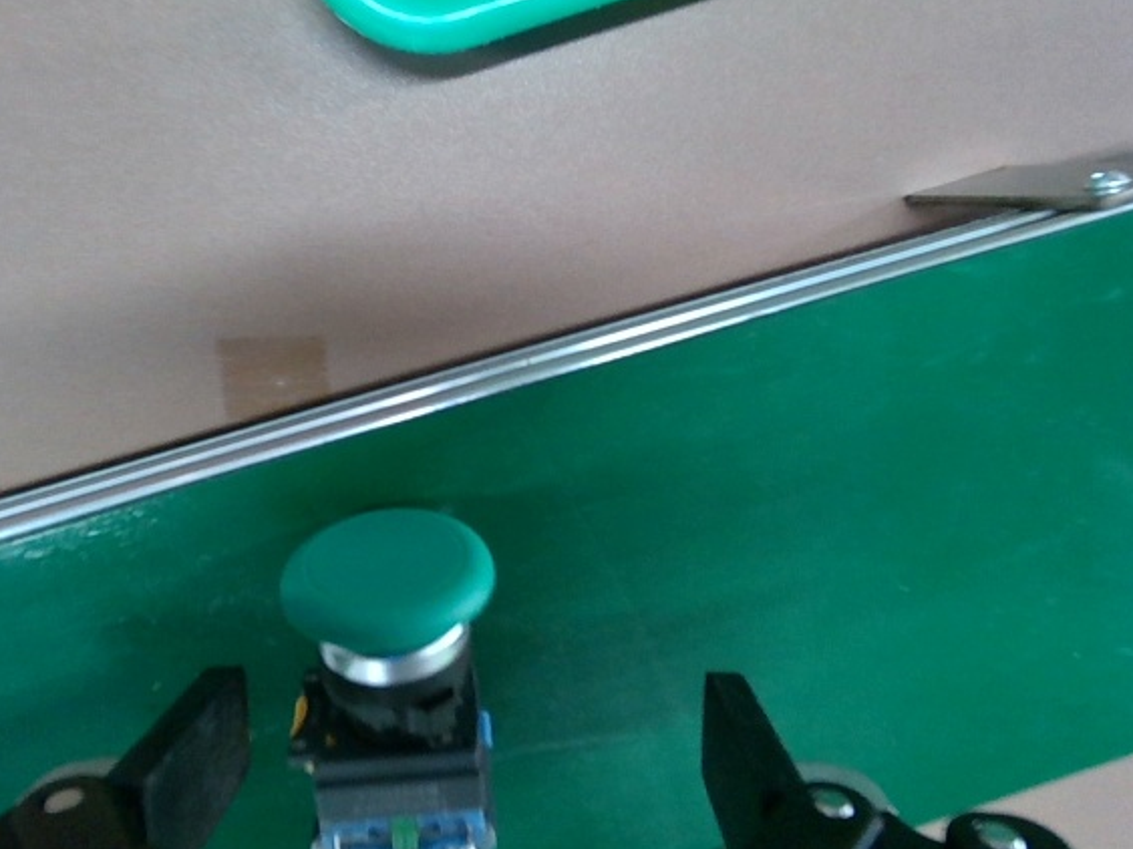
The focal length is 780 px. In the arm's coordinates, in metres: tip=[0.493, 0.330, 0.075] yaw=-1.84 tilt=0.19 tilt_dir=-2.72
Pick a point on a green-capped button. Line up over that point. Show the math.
Green-capped button: at (389, 586)
Where the gripper would land: (483, 692)
Error right in the picture ≈ -0.016 m
Error up in the picture ≈ 0.033 m
Picture right, in the arm's axes = (cos(yaw), sin(yaw)) = (cos(-1.84), sin(-1.84)) = (-0.266, -0.964)
Picture up, in the arm's axes = (-sin(yaw), cos(yaw)) = (0.964, -0.266)
Move = error right · picture right + error up · picture up = -0.016 · (-0.266, -0.964) + 0.033 · (0.964, -0.266) = (0.036, 0.007) m
Goal = tip + move = (0.493, 0.330) + (0.036, 0.007) = (0.529, 0.337) m
Length of the move = √(0.036² + 0.007²) = 0.037 m
Already lined up (within 0.02 m)? 0.037 ≥ 0.02, so no
